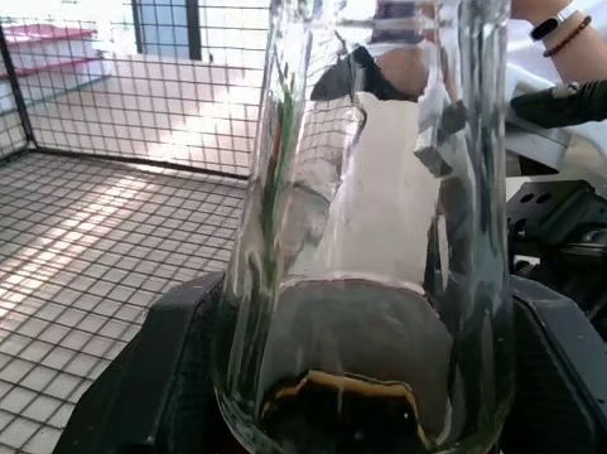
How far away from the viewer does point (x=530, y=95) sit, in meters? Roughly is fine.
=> 0.16 m
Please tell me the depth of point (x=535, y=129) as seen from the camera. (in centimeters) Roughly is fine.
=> 17 cm
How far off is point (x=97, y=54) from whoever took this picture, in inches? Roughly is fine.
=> 25 in
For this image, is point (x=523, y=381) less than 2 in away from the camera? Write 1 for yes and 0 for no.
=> 0
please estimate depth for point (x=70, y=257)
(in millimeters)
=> 307 mm
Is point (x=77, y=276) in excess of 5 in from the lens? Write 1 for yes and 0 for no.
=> 1
